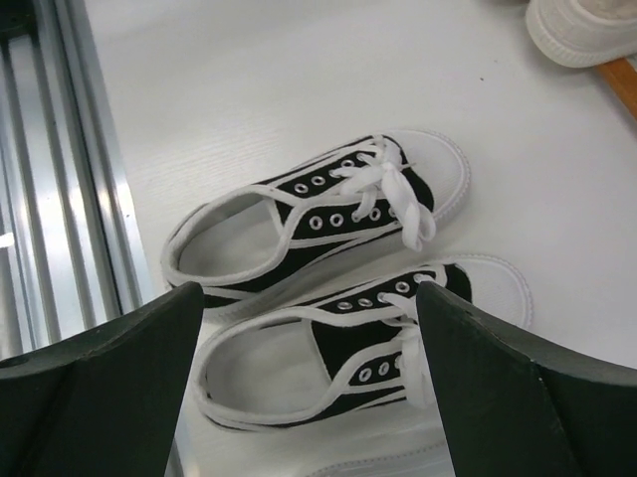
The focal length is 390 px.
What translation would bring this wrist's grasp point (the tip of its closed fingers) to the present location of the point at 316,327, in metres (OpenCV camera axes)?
(0.002, 0.037, 0.109)

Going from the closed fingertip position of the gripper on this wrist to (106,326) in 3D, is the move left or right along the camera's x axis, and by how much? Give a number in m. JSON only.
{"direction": "left", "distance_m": 0.050}

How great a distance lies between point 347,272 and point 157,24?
0.309 m

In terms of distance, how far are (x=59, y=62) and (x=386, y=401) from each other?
0.428 m

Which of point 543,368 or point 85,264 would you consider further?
point 85,264

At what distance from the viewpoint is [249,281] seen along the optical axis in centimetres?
24.2

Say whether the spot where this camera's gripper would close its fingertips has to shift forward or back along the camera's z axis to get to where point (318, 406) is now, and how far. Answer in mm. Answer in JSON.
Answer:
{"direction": "forward", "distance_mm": 71}

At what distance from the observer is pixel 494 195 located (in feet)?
1.075

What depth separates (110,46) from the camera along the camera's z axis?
1.239 feet

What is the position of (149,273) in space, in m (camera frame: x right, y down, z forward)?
(-0.140, 0.027, 0.322)

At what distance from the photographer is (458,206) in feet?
0.969

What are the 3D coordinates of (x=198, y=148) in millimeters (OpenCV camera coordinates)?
(-107, -83, 347)

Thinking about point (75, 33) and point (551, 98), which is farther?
point (75, 33)

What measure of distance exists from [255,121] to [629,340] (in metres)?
0.353

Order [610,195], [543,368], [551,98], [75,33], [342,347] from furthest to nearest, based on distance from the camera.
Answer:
[75,33]
[551,98]
[610,195]
[342,347]
[543,368]

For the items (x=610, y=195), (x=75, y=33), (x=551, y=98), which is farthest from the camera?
(x=75, y=33)

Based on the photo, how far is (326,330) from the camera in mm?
252

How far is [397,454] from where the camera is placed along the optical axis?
0.282 m

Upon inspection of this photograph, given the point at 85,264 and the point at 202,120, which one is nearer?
the point at 85,264

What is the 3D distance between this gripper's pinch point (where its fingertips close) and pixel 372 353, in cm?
9.5

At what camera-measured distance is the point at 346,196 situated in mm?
253

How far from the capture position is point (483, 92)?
1.152 ft

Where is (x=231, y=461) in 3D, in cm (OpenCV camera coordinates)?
(-6.4, 16.3, 28.6)

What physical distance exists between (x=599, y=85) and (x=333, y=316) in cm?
33.4

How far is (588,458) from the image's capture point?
6.1 centimetres

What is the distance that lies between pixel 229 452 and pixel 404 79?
1.137 feet

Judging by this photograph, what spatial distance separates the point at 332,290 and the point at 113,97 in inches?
10.77
